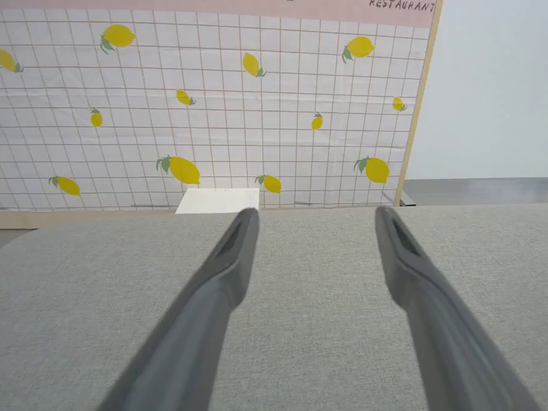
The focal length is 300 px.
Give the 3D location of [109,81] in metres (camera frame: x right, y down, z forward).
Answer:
(-0.409, -0.311, 0.768)

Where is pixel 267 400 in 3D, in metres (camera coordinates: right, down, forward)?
(-0.004, 0.134, 0.207)

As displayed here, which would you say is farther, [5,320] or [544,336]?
[5,320]

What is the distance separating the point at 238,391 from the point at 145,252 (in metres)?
0.198

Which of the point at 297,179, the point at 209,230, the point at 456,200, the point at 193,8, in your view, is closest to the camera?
the point at 209,230

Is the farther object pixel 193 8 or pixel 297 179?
pixel 297 179

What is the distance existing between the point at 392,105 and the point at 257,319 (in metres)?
0.756

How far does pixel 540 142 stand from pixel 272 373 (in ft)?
4.739

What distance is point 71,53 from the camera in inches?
28.75

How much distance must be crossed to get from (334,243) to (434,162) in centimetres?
97.3

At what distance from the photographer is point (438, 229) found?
37.6cm

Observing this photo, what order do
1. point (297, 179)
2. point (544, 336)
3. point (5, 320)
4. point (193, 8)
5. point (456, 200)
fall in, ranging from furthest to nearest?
point (456, 200)
point (297, 179)
point (193, 8)
point (5, 320)
point (544, 336)

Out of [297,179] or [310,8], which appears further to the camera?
[297,179]

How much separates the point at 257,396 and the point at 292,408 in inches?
1.02

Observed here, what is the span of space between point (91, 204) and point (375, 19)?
3.150ft

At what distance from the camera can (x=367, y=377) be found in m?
0.215

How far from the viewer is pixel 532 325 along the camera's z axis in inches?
9.40

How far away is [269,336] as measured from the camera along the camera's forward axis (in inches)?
9.80

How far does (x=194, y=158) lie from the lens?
881 millimetres

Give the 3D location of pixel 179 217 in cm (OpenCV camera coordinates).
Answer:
(-12.8, 1.6, 42.3)

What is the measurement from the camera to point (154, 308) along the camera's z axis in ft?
0.917

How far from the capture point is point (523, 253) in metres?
0.324

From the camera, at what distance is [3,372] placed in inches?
9.38
